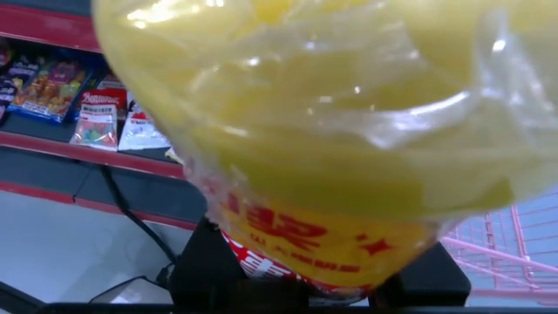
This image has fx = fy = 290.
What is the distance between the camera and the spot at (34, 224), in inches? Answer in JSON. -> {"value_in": 45}
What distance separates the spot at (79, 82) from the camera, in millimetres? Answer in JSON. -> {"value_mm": 799}
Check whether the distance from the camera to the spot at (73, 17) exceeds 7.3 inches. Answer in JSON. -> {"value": true}
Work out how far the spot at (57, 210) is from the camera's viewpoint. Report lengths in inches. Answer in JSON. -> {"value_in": 46}
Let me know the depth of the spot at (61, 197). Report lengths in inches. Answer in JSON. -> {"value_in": 45}
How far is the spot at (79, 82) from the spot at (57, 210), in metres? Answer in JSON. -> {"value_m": 0.65}
